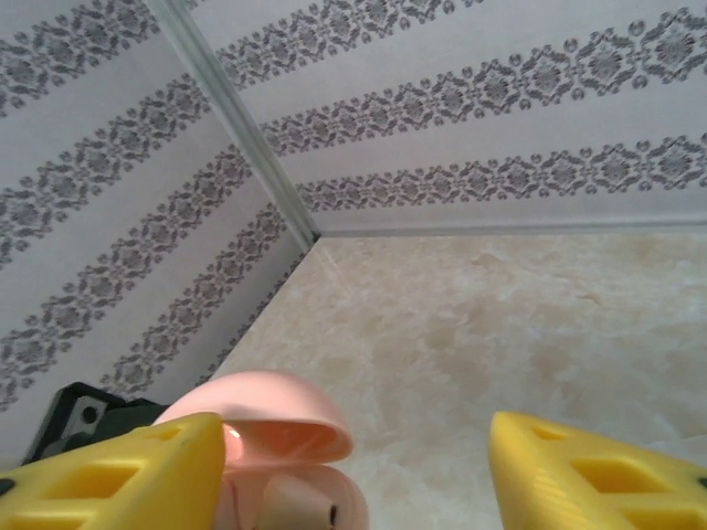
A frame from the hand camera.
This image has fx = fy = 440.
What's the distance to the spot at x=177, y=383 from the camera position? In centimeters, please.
About 72.6 cm.
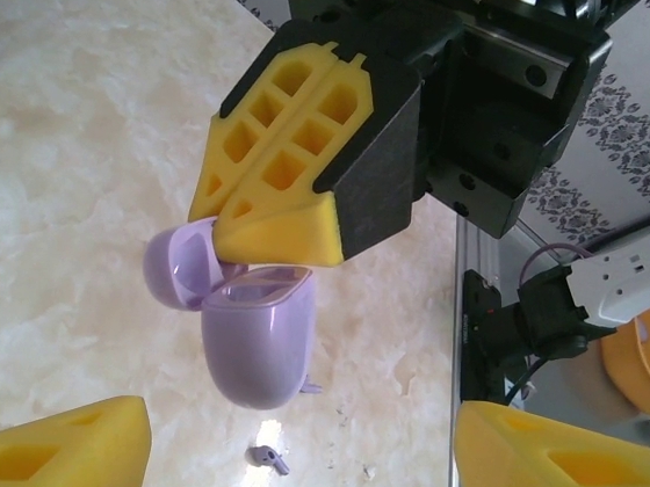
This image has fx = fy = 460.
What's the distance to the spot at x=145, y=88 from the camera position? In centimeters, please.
About 41.8 cm.
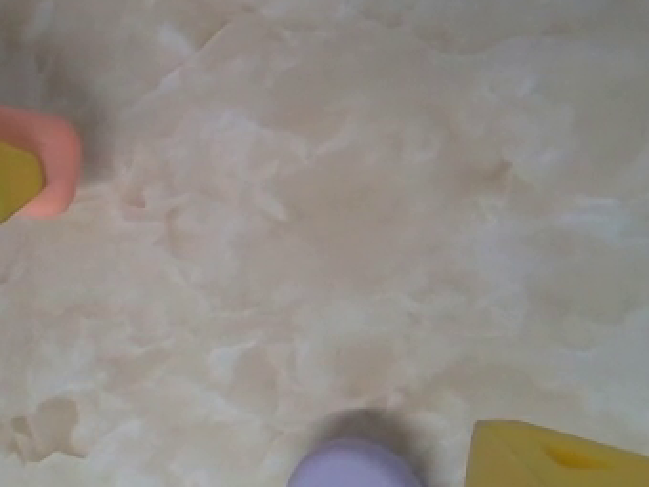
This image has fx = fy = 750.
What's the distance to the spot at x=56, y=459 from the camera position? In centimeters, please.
About 32.6 cm.
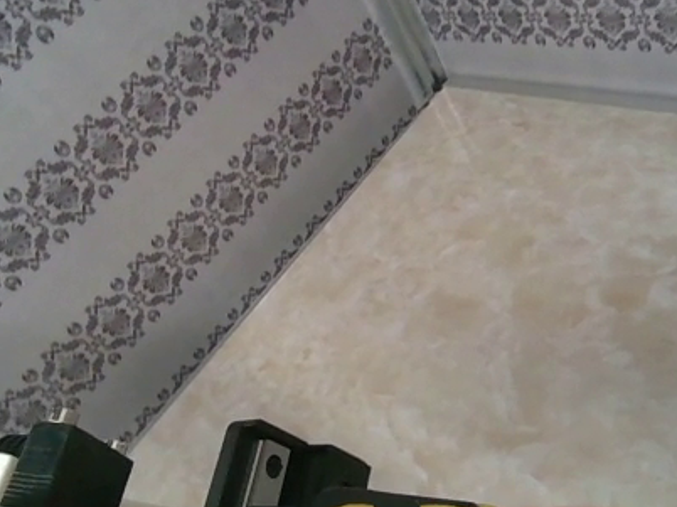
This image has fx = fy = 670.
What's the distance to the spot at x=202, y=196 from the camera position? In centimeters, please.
About 73.4 cm.
